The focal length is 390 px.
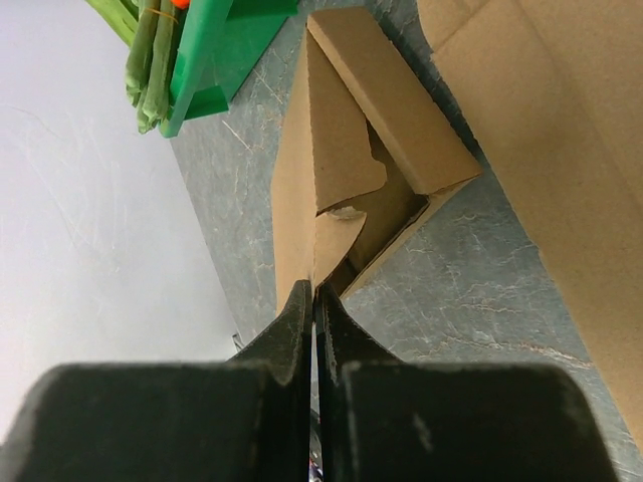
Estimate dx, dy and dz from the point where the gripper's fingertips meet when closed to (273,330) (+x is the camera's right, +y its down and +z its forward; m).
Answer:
(-0.009, 0.004, -0.052)

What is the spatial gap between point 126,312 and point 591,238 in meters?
0.759

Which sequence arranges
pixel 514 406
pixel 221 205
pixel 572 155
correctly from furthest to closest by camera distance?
1. pixel 221 205
2. pixel 572 155
3. pixel 514 406

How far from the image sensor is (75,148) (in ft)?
2.226

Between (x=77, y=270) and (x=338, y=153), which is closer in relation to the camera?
(x=338, y=153)

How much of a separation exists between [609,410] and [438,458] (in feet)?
0.449

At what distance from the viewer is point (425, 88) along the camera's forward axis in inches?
5.92

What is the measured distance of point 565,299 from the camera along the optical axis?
0.394 ft

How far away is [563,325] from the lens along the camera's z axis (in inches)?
5.24

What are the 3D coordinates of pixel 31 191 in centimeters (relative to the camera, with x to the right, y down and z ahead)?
(-48.5, -8.5, 65.4)

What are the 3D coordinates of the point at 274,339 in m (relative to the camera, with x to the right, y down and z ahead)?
(-0.010, 0.023, 0.091)

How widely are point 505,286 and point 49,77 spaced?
793mm

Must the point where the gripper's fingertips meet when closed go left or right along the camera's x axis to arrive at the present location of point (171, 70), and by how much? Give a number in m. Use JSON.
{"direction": "left", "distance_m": 0.093}

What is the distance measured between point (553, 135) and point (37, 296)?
785 millimetres

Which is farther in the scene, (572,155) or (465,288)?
(465,288)

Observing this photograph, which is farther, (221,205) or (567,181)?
(221,205)

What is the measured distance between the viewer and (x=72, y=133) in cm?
67.6

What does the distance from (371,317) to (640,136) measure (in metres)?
0.180

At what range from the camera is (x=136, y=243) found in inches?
28.46

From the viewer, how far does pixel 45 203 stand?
66.2 centimetres

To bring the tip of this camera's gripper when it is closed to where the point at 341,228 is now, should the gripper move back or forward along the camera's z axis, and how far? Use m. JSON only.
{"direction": "back", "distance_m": 0.032}

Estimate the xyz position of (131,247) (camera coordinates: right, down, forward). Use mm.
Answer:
(-348, 11, 720)

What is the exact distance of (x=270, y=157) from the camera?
0.308 meters

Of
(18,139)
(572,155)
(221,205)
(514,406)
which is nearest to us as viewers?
(514,406)

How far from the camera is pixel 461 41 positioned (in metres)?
0.123

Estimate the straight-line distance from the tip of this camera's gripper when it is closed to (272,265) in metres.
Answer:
0.257

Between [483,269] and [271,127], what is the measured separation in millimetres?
191
